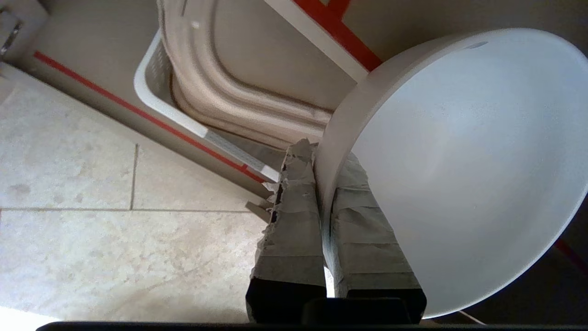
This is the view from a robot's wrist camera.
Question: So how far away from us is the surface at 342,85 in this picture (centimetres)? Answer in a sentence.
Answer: The surface at 342,85 lies at roughly 24.6 centimetres from the camera.

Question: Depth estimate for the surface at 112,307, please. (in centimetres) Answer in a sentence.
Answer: In this image, the depth of the surface at 112,307 is roughly 55.2 centimetres.

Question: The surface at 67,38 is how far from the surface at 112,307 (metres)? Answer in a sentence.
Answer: From the surface at 112,307 to the surface at 67,38 it is 0.465 metres.

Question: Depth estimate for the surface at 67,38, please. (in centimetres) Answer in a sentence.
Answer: The depth of the surface at 67,38 is 41.4 centimetres.

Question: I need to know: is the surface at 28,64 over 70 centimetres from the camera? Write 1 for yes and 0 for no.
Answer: 0

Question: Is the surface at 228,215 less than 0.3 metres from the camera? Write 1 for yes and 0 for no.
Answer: 0

